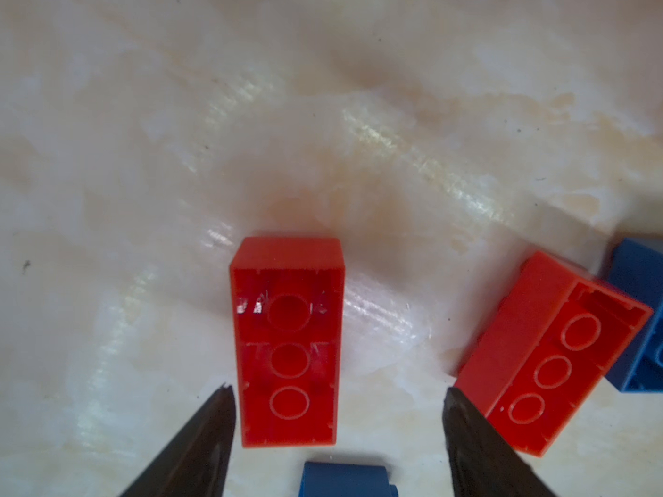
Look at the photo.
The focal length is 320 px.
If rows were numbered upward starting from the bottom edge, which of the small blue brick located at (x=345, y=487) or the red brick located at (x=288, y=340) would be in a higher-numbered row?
the red brick

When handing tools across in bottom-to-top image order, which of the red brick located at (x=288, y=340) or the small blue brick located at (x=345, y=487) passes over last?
the red brick

